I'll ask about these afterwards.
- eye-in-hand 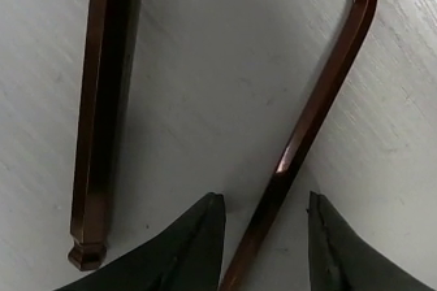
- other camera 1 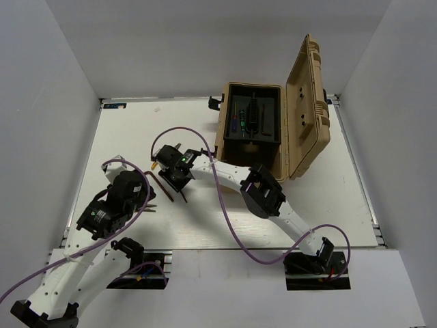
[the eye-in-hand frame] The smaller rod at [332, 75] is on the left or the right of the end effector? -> right
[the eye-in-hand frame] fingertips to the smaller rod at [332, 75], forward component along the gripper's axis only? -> roughly 1.6 cm
